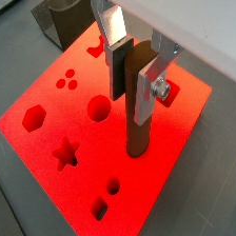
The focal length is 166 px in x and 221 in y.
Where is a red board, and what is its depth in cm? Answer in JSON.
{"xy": [152, 206], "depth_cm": 18.4}
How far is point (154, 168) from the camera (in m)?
0.200
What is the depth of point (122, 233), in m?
0.176
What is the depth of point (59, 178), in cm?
20.2
